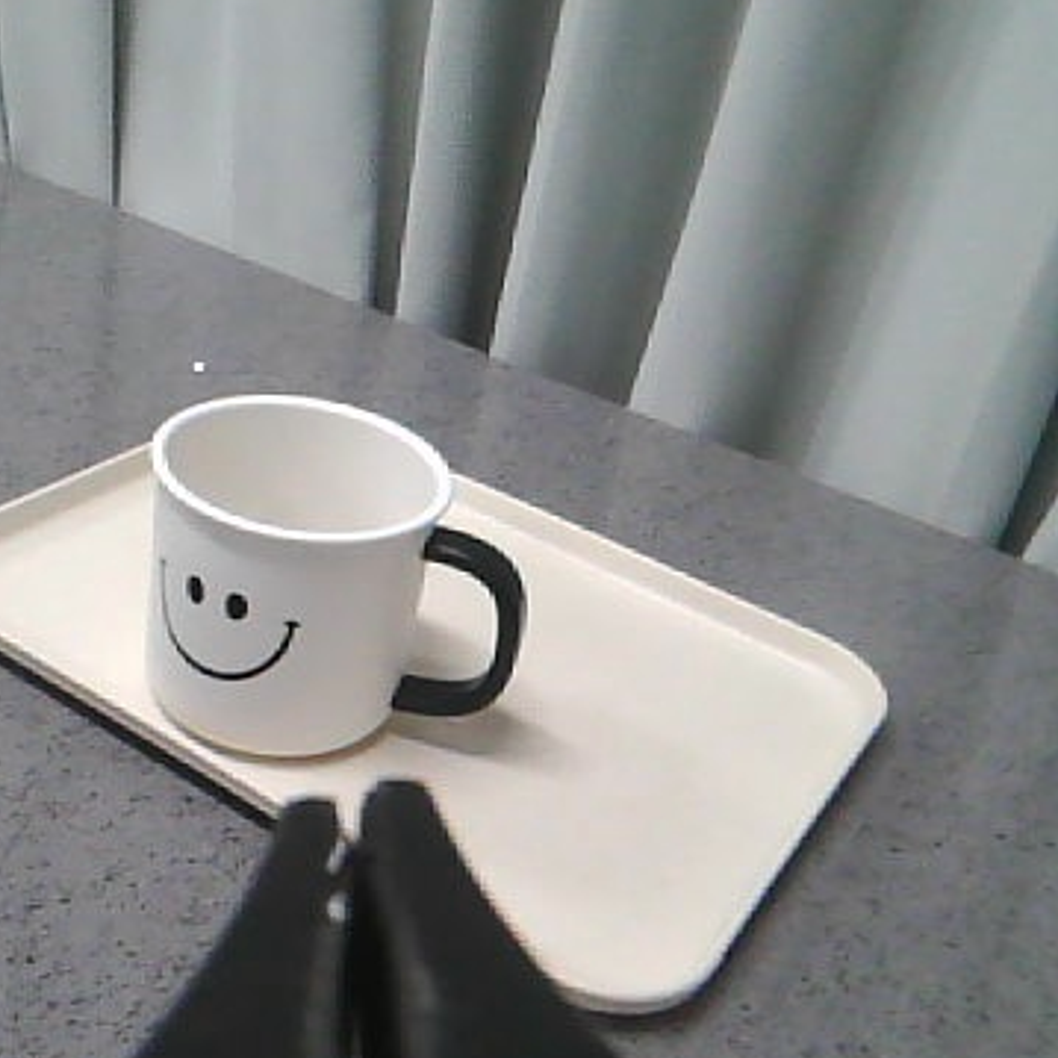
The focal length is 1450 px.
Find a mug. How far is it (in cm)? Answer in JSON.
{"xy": [299, 508], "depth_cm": 49.6}
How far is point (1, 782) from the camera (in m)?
0.436
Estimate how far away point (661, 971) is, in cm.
40.2
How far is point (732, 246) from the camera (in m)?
0.688
